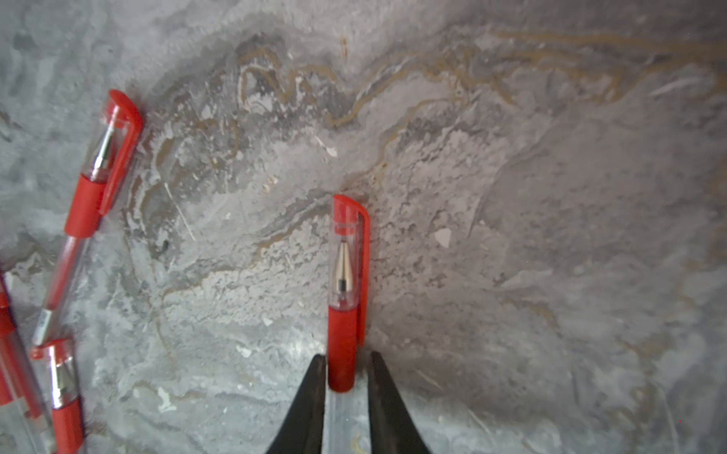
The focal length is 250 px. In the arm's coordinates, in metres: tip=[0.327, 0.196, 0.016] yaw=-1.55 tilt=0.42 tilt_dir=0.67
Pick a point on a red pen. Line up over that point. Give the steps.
Red pen: at (341, 345)
Spot straight below the gripper: (350, 368)
Gap right in the picture ≈ -0.003 m
Gap up in the picture ≈ 0.011 m
Picture right, in the arm's axes = (cos(yaw), sin(yaw)) = (cos(-1.55), sin(-1.55)) = (0.021, -1.000)
Picture up, in the arm's axes = (-sin(yaw), cos(yaw)) = (1.000, 0.021)
Move = gap right * picture right + gap up * picture up = -0.003 * (0.021, -1.000) + 0.011 * (1.000, 0.021) = (0.011, 0.003) m
Target = tip + move = (0.327, 0.196) + (0.011, 0.003) = (0.338, 0.199) m
Length of the move = sqrt(0.011^2 + 0.003^2) = 0.011 m
Lined up already (within 0.02 m)? 0.011 < 0.02, so yes
